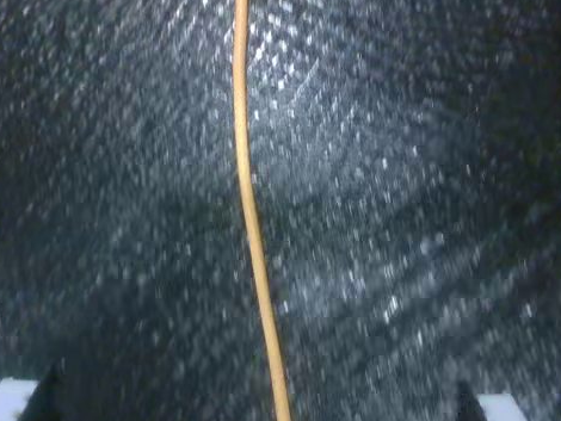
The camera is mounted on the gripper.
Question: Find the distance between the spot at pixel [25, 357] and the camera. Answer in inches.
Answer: Roughly 13.7 in

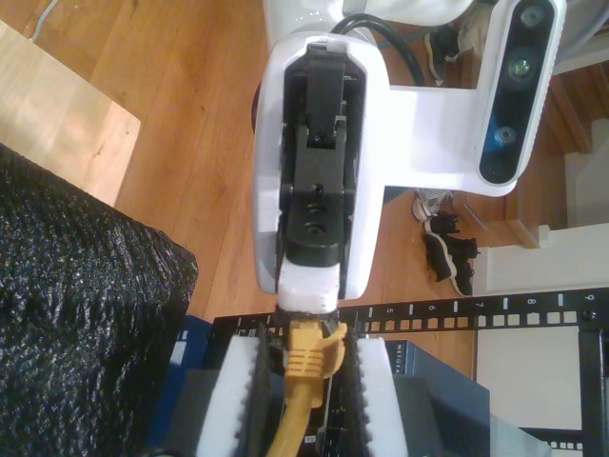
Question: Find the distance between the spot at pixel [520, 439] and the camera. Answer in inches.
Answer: Roughly 37.3 in

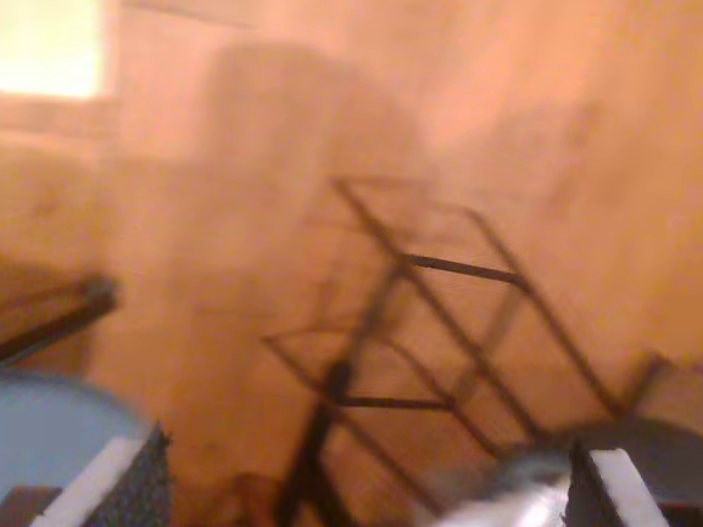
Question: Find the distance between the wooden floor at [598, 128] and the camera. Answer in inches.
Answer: Roughly 24.7 in

